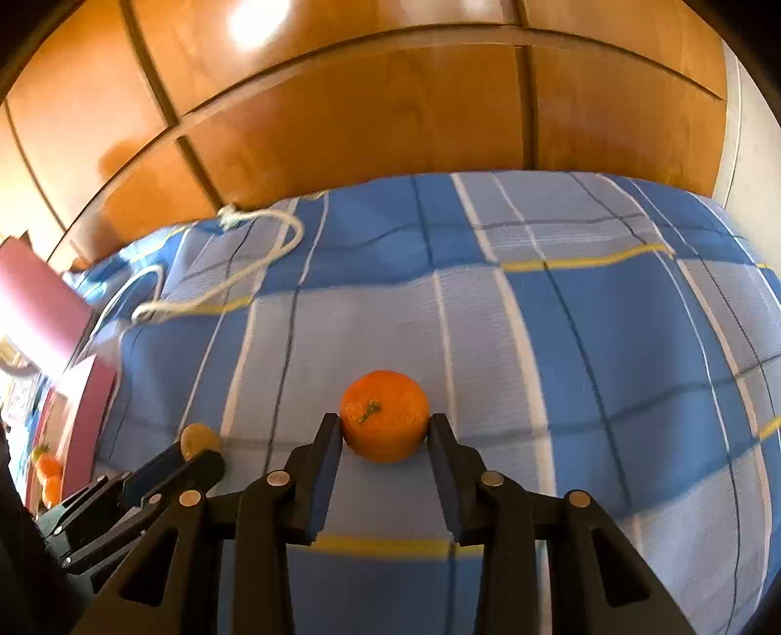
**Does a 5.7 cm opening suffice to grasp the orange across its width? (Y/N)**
Y.

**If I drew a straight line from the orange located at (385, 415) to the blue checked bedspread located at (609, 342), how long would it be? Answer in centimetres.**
~12.8 cm.

